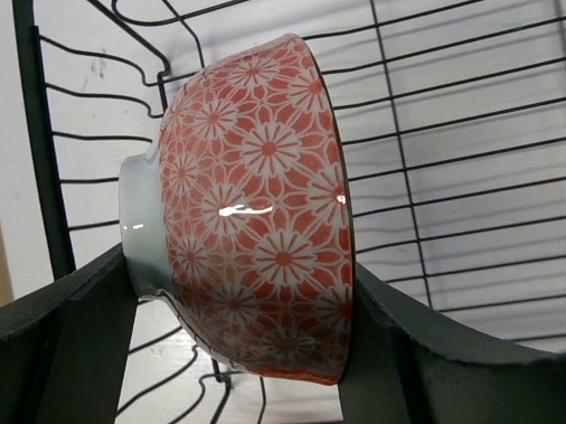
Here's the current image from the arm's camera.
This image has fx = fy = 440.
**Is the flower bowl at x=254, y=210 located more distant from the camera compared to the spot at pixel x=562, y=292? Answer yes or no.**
no

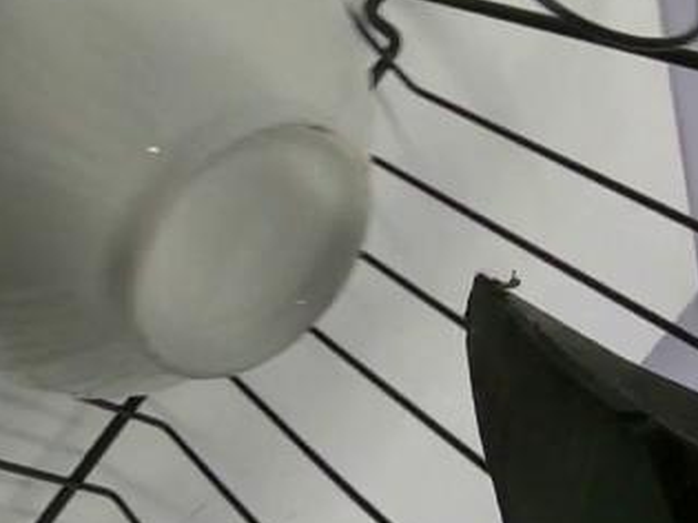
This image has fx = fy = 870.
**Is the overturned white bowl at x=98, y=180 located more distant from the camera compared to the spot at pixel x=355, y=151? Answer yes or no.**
no

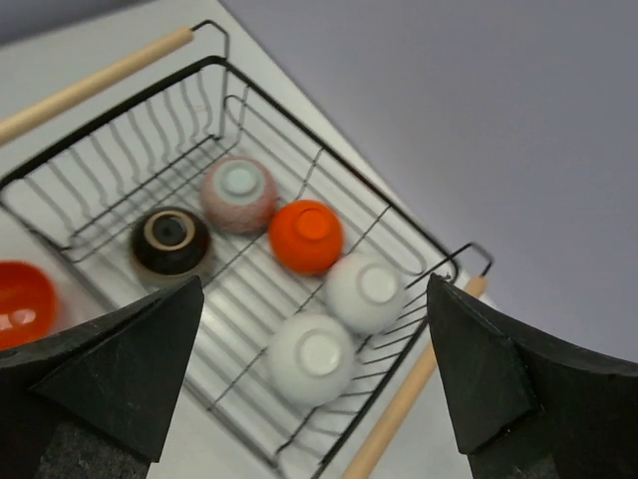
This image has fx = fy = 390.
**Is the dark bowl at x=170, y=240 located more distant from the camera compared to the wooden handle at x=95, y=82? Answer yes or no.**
yes

